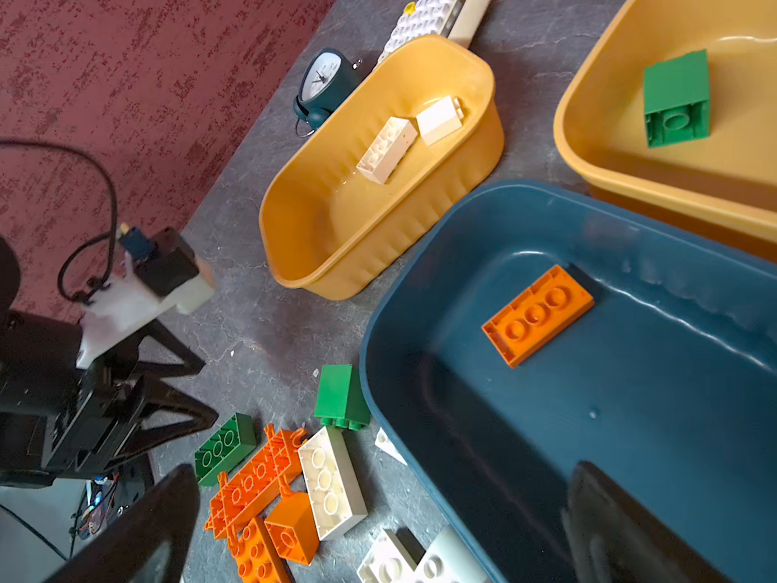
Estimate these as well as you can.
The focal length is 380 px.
### If someone pokes the left side of the white block near 335,498 from the camera's perspective, does it slide closer or farther with respect to the orange brick near 545,309?
[1] farther
[2] closer
2

### If the orange brick near 545,309 were nudged slightly leftward in the image, would it get farther sideways from the white block near 335,498?
[1] no
[2] yes
1

